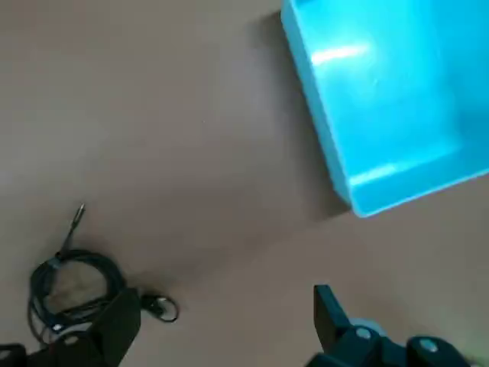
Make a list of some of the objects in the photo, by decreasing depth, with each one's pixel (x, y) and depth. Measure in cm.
1. coiled black cable: [40, 319]; 48.6 cm
2. blue plastic bin: [396, 92]; 46.4 cm

